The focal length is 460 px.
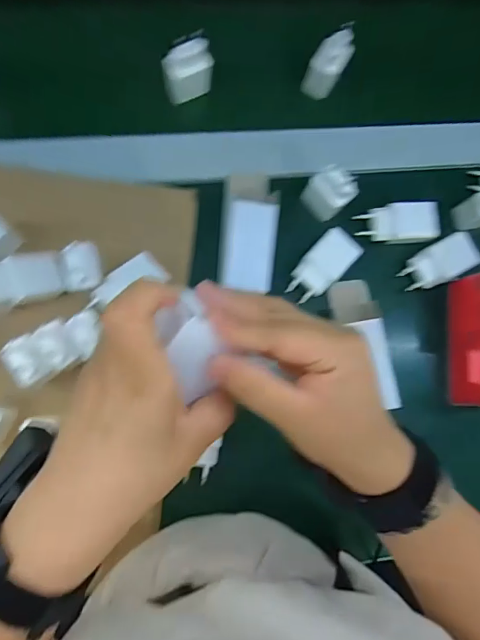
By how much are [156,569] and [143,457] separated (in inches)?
6.79

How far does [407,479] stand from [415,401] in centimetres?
28.8

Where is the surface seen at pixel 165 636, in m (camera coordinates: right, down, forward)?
(-0.036, 0.154, 0.225)

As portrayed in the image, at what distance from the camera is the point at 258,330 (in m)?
0.227

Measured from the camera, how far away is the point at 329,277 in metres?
0.472

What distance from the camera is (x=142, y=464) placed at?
0.211 m

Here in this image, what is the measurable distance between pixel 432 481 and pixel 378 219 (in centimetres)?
30.8

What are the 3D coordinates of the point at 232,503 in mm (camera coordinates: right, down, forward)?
(-7, 180, 455)

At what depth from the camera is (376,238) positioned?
0.487 metres

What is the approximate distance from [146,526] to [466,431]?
1.116 feet

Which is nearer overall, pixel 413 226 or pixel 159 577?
pixel 159 577

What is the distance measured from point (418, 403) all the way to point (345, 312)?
135mm

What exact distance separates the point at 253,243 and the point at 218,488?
0.802ft

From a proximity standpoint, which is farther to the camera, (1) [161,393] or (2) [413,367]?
(2) [413,367]

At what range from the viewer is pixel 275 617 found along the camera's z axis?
0.239 m

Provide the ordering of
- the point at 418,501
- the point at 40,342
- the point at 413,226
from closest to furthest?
the point at 418,501 < the point at 40,342 < the point at 413,226

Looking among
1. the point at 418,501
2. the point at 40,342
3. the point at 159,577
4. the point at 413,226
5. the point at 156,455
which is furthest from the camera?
the point at 413,226

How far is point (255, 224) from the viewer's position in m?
0.457

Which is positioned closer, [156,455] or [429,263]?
[156,455]

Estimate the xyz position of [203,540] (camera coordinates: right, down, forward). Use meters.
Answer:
(-0.028, 0.172, 0.360)

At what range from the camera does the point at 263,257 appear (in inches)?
17.79

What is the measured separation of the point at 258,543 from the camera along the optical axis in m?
0.349

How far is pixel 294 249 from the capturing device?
477 millimetres
